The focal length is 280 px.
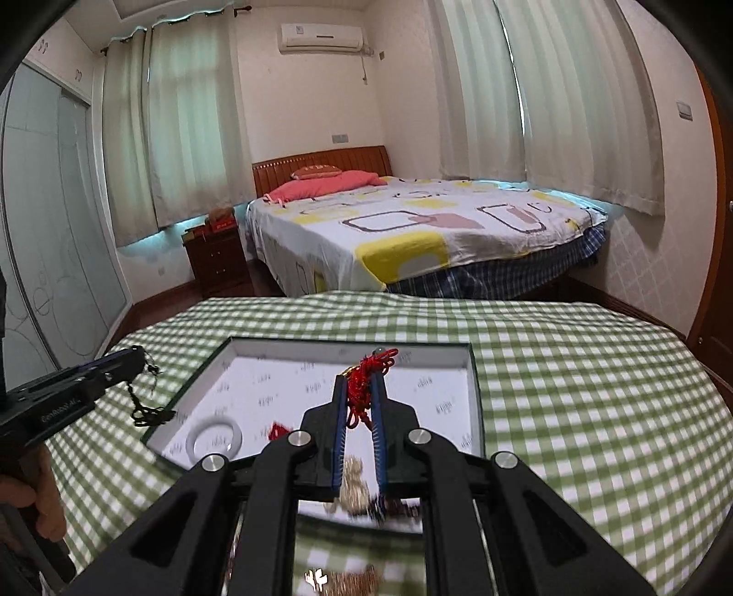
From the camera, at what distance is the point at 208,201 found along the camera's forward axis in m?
1.989

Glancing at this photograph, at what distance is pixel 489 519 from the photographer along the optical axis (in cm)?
5.5

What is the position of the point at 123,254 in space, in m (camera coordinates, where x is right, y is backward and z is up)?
(-2.086, -1.816, 0.536)

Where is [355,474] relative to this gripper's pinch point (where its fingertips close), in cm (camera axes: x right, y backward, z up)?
(-0.2, -7.5, -9.4)

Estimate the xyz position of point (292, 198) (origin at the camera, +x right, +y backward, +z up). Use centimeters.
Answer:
(-47.2, -189.2, 84.6)

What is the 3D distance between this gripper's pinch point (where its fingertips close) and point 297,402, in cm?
19.3

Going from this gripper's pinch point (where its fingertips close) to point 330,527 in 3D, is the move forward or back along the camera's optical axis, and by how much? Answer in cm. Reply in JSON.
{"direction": "forward", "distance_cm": 4.3}

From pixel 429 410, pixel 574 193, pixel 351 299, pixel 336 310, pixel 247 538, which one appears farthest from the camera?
pixel 574 193

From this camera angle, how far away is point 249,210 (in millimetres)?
2064

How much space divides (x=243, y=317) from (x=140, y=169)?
2203mm

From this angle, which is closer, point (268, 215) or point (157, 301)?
point (268, 215)

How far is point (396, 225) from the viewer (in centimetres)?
69.2

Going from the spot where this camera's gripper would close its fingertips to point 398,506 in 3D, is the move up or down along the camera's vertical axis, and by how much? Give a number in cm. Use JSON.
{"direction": "down", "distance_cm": 10.9}

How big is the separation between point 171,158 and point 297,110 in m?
1.215

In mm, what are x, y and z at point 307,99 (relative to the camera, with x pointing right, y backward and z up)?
(-465, -2056, 2033)

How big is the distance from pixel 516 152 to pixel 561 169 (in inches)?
13.22

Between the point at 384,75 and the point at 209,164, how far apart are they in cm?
189.9

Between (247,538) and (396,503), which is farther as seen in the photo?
(396,503)

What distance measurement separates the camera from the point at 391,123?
7.615 feet

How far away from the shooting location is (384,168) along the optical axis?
2.614 meters

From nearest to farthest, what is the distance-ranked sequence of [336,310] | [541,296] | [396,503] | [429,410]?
1. [396,503]
2. [429,410]
3. [336,310]
4. [541,296]

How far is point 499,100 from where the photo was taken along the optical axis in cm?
117.8

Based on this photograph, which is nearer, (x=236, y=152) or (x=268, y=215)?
(x=268, y=215)

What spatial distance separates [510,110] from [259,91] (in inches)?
81.82

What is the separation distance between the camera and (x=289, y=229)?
97.3 centimetres

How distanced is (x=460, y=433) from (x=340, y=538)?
0.467ft

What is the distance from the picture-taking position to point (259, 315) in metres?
0.493
